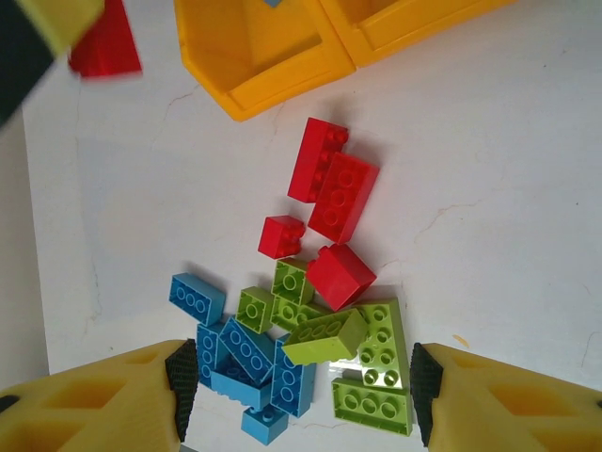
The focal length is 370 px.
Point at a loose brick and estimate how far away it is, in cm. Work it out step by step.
Position in the image: (324, 336)
Opposite edges: (284, 350), (366, 330)
Apparent span = √((366 - 284)² + (350 - 330)²) = 84 px
Real span ≈ 6.7 cm
Depth = focal length × real span / apparent span = 370 × 6.7 / 84 = 29.5 cm
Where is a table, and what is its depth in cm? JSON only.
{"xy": [489, 141], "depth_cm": 24.3}
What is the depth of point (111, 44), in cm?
16.6
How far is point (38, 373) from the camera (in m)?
0.709
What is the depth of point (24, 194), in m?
0.701
